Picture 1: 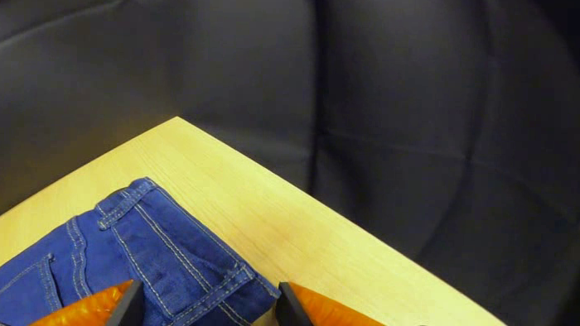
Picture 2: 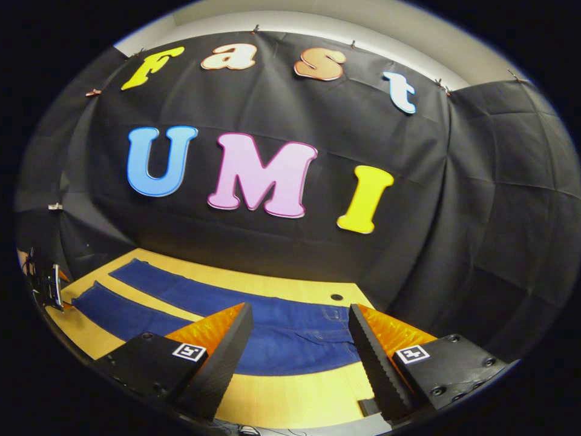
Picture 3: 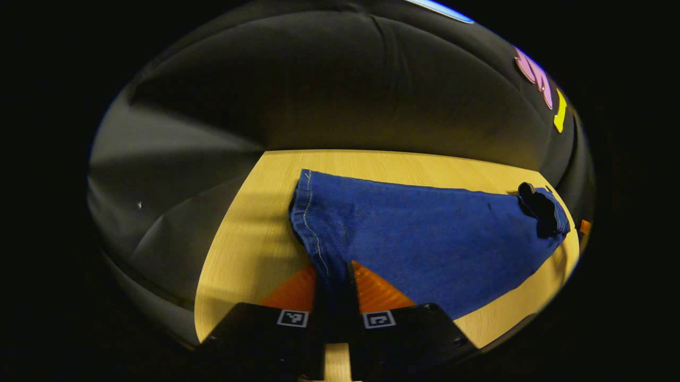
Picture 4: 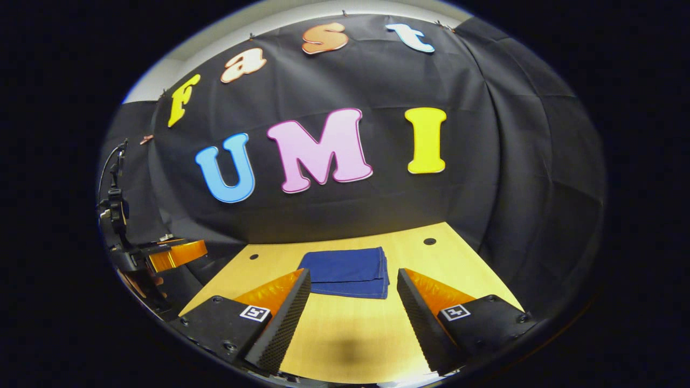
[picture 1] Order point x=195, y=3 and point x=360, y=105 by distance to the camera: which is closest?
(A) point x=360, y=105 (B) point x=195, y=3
B
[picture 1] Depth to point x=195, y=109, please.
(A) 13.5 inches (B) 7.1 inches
A
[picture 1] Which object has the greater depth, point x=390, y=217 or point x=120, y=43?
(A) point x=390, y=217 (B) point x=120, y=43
A
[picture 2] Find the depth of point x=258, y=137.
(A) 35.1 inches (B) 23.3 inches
B
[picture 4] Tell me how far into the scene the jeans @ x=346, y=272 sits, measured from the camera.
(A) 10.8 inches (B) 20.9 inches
B
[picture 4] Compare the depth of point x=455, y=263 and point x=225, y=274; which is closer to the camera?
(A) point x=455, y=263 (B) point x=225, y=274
A
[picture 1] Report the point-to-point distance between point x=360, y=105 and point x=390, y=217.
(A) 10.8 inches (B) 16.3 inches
A
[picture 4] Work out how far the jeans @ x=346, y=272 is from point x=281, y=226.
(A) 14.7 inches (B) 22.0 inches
A
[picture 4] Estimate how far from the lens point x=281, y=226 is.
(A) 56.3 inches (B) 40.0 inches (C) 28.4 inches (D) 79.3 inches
C
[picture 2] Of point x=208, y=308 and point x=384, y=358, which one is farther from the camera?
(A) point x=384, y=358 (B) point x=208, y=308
B
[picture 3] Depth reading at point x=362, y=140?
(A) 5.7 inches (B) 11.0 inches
B
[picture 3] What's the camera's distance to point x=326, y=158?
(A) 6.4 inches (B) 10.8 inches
B
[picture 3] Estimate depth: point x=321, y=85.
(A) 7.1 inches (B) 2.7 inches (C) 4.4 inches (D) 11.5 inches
A
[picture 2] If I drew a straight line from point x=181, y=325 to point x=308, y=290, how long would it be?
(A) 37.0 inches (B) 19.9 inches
B
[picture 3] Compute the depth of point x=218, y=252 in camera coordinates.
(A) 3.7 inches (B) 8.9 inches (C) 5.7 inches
C
